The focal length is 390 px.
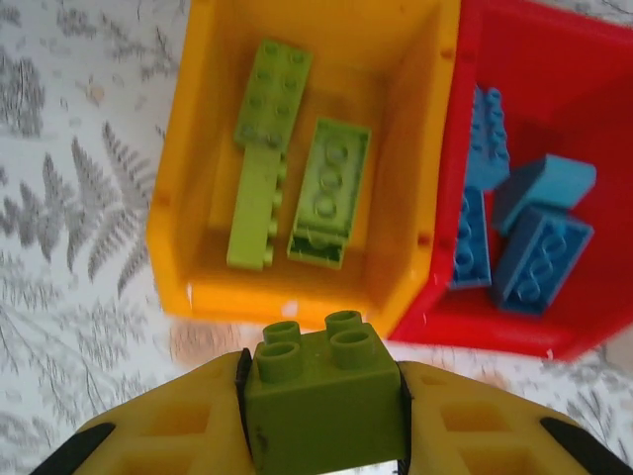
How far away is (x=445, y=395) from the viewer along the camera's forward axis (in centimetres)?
7.1

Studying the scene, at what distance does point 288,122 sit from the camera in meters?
0.218

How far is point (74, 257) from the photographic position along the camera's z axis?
222 mm

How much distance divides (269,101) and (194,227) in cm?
8.3

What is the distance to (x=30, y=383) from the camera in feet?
0.708

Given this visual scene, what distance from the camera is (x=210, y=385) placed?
3.00 inches

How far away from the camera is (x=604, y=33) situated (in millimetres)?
189

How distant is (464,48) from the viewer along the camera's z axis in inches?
6.99

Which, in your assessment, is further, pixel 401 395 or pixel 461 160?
pixel 461 160

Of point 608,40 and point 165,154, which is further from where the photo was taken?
point 608,40

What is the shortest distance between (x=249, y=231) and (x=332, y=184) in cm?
5.1

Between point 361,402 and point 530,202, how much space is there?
19.9 cm

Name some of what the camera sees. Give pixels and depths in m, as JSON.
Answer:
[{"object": "yellow bin", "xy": [193, 267], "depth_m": 0.200}, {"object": "lime green two-by-two brick", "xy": [318, 381], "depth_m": 0.077}, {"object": "red bin", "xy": [465, 148], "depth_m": 0.176}]

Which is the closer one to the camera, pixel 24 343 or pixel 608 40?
pixel 608 40

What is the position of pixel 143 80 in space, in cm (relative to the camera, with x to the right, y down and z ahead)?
(-10.7, -9.5, 23.2)

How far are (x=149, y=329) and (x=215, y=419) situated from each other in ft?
0.601

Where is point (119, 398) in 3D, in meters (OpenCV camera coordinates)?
(-0.117, 0.093, 0.222)

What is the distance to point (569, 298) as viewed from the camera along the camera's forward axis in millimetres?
228
